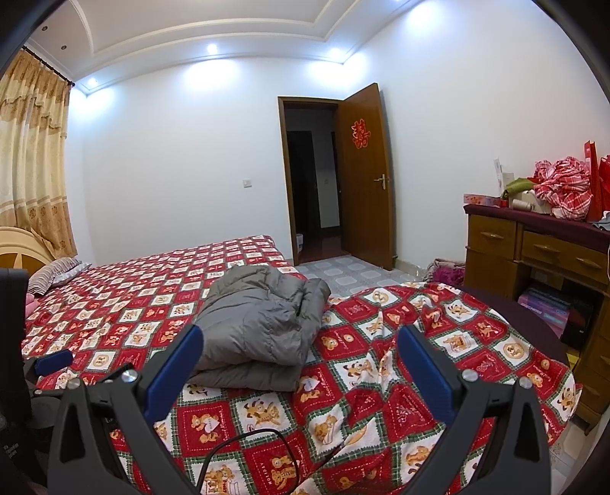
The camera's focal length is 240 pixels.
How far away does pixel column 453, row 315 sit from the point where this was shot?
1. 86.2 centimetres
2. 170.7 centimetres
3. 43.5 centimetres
3
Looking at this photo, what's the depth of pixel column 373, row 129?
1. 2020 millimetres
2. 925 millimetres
1
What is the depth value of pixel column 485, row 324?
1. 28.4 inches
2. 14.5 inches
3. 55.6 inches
2
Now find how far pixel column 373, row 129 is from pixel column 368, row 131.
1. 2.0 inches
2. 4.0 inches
2
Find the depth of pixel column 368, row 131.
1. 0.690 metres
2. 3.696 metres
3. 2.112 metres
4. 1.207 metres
3
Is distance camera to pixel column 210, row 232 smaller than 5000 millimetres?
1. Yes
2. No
1
